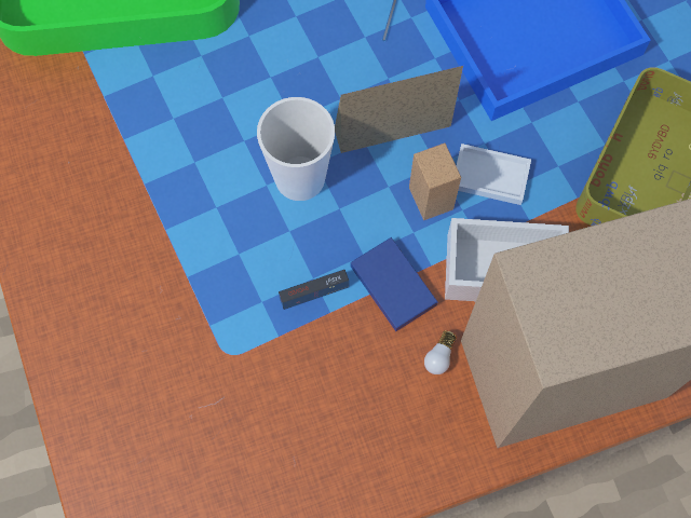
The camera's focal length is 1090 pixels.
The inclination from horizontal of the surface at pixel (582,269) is 0 degrees.
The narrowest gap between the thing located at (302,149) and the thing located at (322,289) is 8 cm.
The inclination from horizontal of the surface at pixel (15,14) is 0 degrees.
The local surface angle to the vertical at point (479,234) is 1 degree.
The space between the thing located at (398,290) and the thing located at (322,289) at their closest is 1 cm.
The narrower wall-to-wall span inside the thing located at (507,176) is 4 cm.
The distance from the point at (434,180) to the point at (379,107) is 9 cm.
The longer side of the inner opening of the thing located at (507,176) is 6 cm.
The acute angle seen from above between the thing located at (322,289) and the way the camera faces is 70 degrees.
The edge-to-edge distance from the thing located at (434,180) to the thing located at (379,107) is 5 cm.
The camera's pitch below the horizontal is 70 degrees.
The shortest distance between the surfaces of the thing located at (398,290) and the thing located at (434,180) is 4 cm.
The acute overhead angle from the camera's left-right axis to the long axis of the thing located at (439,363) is 64 degrees.
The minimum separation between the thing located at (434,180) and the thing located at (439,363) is 11 cm.
